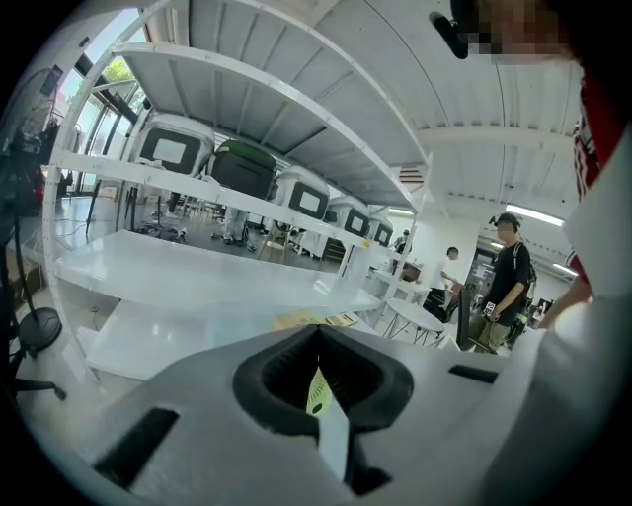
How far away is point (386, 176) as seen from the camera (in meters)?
0.734

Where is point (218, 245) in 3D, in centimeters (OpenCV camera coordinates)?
(-165.6, -9.3, 228.6)

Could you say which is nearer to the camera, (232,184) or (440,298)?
(232,184)

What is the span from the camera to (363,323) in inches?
25.53

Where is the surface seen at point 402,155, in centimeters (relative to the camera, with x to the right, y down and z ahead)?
(75.2, -82.6, 104.9)

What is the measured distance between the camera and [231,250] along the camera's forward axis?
229.9 centimetres

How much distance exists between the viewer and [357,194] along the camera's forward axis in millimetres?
1361

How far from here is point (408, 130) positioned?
0.741 m

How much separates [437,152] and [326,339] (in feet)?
10.706

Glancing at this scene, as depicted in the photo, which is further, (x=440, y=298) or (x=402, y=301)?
(x=440, y=298)

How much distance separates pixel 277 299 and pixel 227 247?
218.5cm

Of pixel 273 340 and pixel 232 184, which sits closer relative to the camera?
pixel 273 340

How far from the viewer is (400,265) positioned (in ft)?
3.760

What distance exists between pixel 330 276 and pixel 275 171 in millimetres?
1059

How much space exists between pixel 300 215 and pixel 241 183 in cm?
30.8

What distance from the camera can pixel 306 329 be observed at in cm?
9.8

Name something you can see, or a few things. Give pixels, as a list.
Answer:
- fan [316, 393]

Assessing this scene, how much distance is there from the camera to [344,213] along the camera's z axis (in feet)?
2.896
